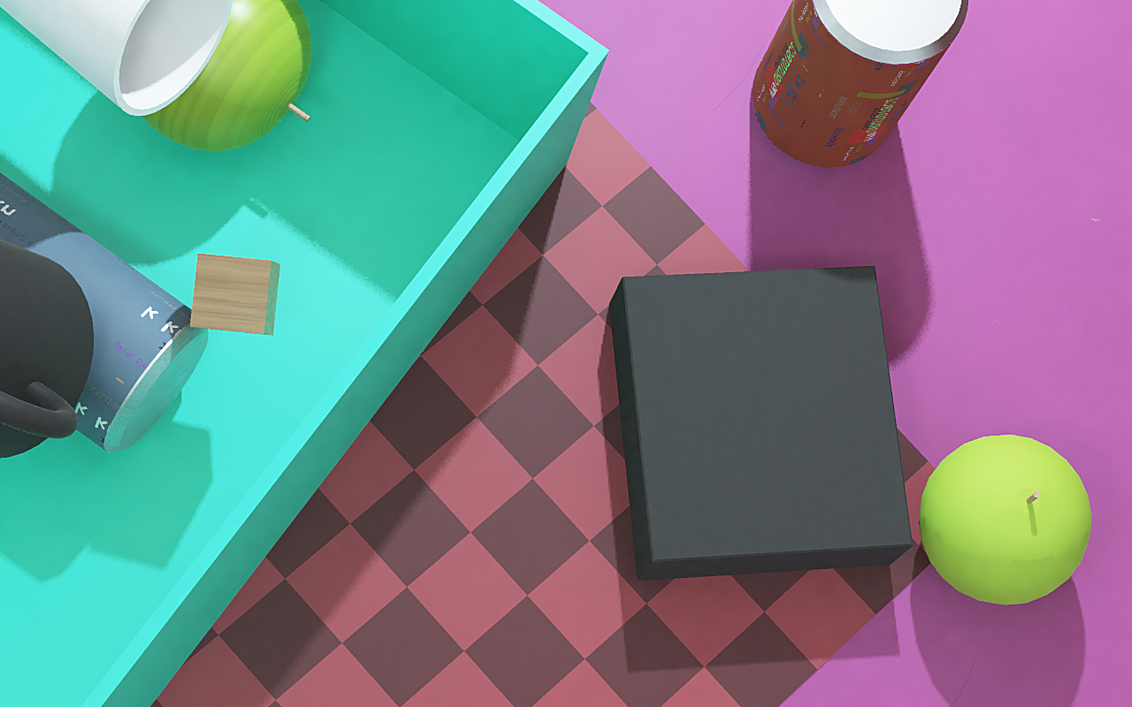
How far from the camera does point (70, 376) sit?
93.3cm

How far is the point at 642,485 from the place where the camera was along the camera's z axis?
40.30 inches

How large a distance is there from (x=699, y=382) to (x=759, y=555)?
7.6cm

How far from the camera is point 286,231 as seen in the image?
1.068 m

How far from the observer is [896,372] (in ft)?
3.579

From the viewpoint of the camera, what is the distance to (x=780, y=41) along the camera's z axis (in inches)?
41.77

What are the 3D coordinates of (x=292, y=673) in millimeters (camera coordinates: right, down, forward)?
(-111, 130, 1015)

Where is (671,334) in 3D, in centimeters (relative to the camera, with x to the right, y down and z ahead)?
(4.4, -0.8, 104.1)

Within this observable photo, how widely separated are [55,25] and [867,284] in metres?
0.353

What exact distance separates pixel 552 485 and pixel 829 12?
0.749ft

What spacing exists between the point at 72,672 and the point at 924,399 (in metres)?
0.381

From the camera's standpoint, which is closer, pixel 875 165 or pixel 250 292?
pixel 250 292

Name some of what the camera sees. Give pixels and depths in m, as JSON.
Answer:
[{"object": "can", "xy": [848, 73], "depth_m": 1.020}, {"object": "box", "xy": [758, 422], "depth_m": 1.034}]

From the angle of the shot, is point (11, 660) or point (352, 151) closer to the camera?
point (11, 660)

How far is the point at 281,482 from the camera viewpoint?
930 mm

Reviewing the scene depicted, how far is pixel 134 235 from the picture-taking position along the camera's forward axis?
105.8cm

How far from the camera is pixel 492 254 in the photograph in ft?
3.493
